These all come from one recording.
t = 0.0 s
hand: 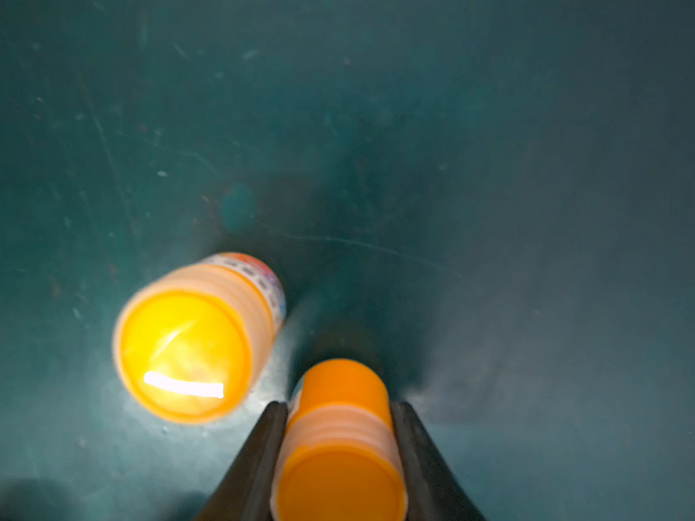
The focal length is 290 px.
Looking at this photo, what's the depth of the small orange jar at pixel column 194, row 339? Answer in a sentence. Relative to the camera, the small orange jar at pixel column 194, row 339 sits at a depth of 64 millimetres.
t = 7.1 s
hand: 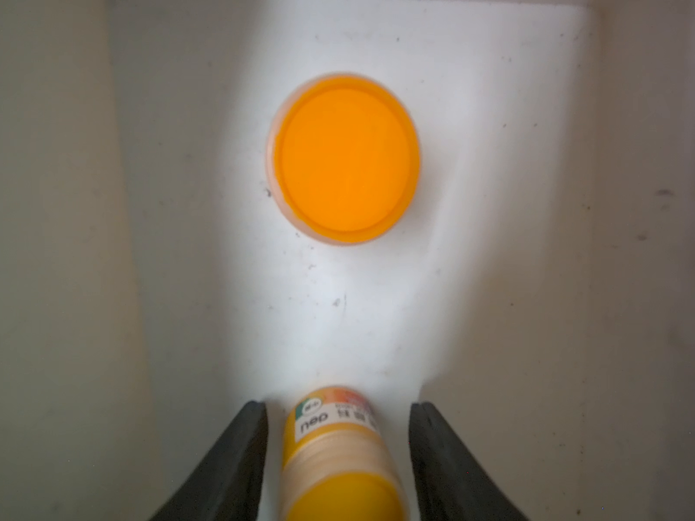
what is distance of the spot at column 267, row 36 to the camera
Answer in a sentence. From the look of it, the spot at column 267, row 36 is 91 millimetres from the camera.
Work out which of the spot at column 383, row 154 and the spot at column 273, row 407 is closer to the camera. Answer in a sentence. From the camera's viewpoint, the closer of the spot at column 383, row 154 and the spot at column 273, row 407 is the spot at column 383, row 154.
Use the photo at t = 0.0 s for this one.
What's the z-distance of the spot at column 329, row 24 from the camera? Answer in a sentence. The distance from the camera to the spot at column 329, row 24 is 87 millimetres.
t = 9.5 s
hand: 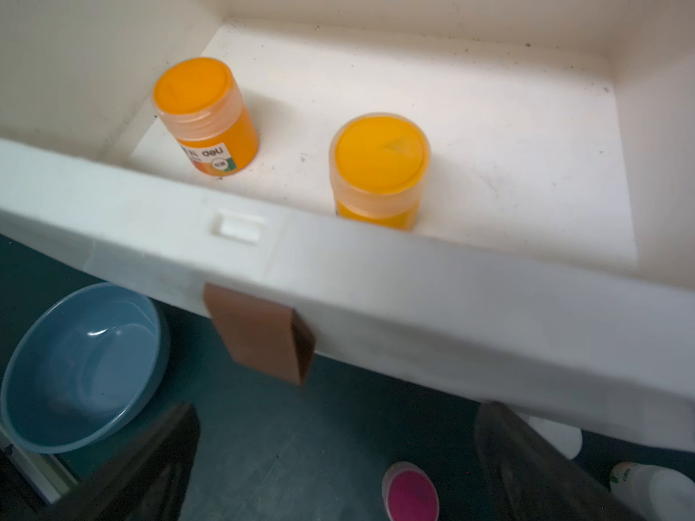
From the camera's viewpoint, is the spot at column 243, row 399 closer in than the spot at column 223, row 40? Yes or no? No.
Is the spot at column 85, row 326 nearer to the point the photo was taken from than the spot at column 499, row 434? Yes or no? No.
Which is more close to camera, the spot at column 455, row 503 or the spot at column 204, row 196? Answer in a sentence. Of the spot at column 455, row 503 and the spot at column 204, row 196, the lower depth value goes to the spot at column 204, row 196.
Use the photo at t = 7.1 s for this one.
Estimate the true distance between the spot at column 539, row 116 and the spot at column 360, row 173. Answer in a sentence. Between the spot at column 539, row 116 and the spot at column 360, row 173, the distance is 81 millimetres.
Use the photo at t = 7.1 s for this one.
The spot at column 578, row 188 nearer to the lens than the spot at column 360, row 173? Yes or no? No.
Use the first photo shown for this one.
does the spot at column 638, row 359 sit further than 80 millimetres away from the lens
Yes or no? Yes.
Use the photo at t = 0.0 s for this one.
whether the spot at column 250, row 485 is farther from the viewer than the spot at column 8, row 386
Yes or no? No.
